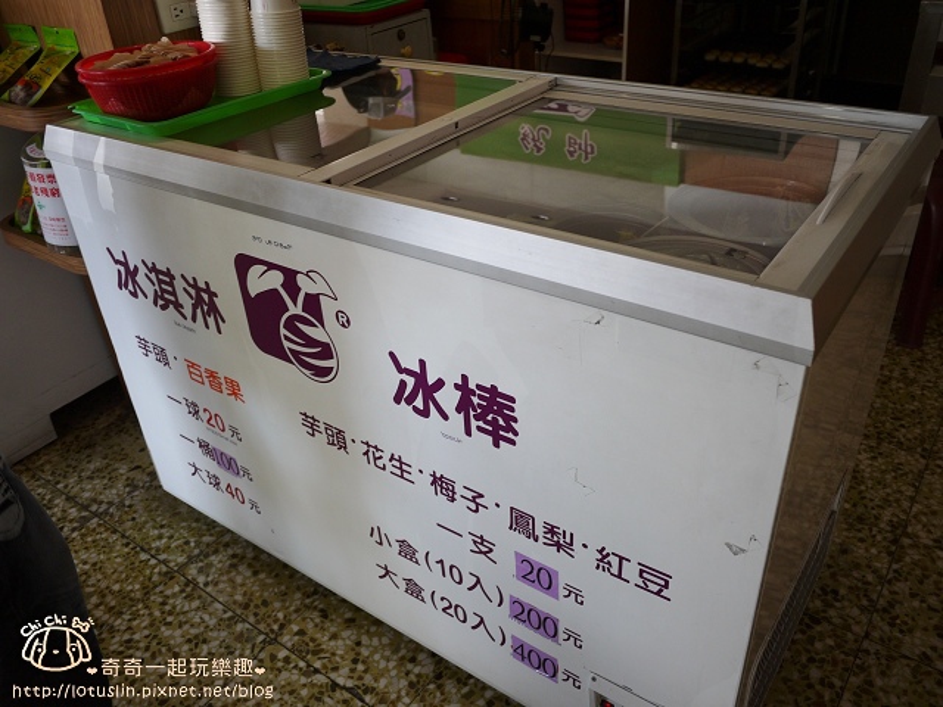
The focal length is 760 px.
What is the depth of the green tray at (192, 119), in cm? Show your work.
Endpoints: (73, 113), (329, 77)
Actual size: about 45.4 cm
Size in pixels = sqrt((329 - 73)^2 + (113 - 77)^2) = 259 px
Distance = focal length * actual size / size in pixels = 760 * 45.4 / 259 = 133.2 cm
